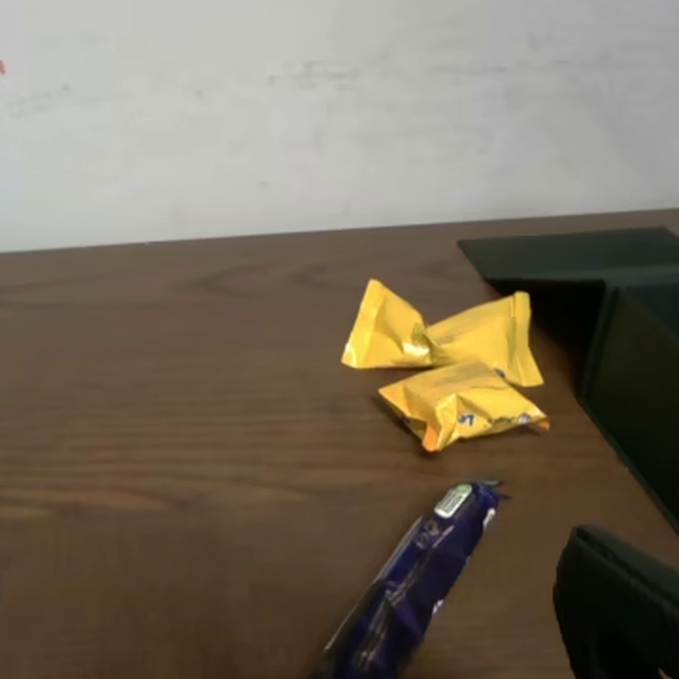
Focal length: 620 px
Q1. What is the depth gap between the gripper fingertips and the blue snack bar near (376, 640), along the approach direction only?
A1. 8.5 centimetres

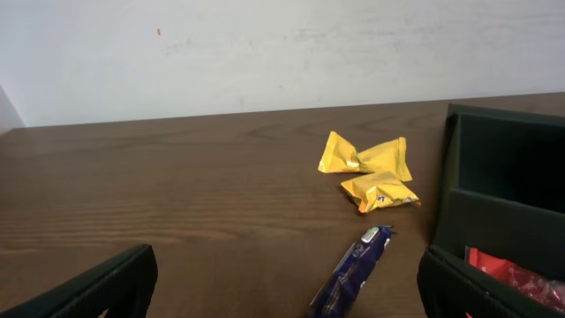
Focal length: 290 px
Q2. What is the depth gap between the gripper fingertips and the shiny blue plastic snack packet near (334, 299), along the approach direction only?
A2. 7.6 centimetres

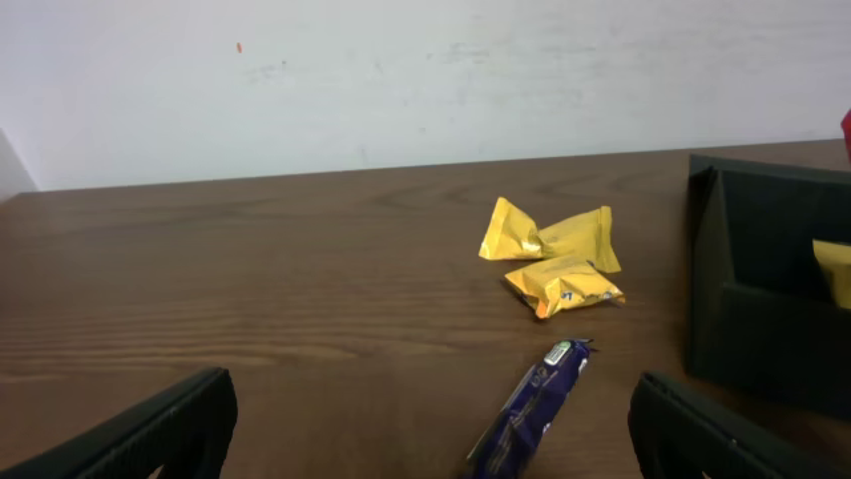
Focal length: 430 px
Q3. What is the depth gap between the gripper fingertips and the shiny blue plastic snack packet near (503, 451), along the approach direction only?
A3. 7.6 centimetres

